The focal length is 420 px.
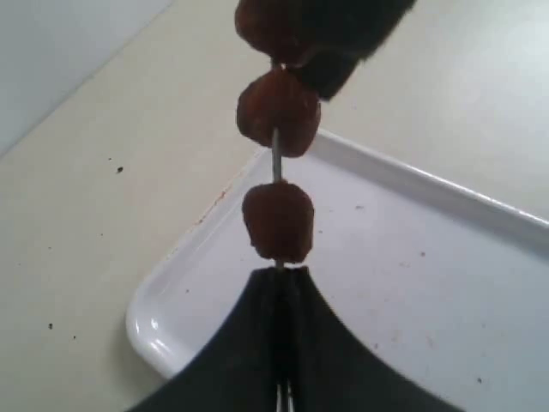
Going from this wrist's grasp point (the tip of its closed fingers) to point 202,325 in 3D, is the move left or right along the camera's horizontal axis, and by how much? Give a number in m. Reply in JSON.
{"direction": "left", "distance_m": 0.043}

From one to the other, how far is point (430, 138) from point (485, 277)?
0.367 ft

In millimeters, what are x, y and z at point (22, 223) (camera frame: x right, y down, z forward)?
(-186, 27, 318)

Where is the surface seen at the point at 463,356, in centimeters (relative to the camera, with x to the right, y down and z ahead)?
(10.0, 8.9, 22.3)

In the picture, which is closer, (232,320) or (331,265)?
(232,320)

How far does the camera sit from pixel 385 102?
34.3cm

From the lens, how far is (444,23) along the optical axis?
392mm

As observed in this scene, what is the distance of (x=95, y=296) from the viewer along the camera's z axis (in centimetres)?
27.4

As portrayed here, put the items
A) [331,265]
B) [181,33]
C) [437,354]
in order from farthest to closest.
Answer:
1. [181,33]
2. [331,265]
3. [437,354]

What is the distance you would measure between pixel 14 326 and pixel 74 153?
0.473 feet

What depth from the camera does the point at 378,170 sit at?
30.0cm

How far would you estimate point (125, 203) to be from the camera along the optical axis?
316 mm

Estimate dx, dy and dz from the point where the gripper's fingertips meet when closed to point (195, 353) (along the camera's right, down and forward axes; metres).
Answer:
(-0.046, 0.063, 0.124)

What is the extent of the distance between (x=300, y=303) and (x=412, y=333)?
0.17 m

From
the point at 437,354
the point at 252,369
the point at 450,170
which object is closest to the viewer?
the point at 252,369

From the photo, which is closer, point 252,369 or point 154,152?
point 252,369

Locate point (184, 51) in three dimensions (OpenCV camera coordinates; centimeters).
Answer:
(-8.8, -13.4, 41.9)

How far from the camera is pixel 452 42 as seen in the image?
0.37 m

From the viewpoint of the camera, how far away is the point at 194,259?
0.28 m

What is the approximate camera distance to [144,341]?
247 mm

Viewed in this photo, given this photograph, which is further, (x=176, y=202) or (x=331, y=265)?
(x=176, y=202)

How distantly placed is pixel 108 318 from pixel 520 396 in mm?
232

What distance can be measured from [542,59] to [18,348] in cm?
43.6

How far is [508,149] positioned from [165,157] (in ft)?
0.83

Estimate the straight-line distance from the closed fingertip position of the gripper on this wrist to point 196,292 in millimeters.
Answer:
158

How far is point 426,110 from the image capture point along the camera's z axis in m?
0.33

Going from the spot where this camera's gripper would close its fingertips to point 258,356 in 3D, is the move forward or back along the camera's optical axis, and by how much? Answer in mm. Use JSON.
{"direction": "back", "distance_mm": 45}
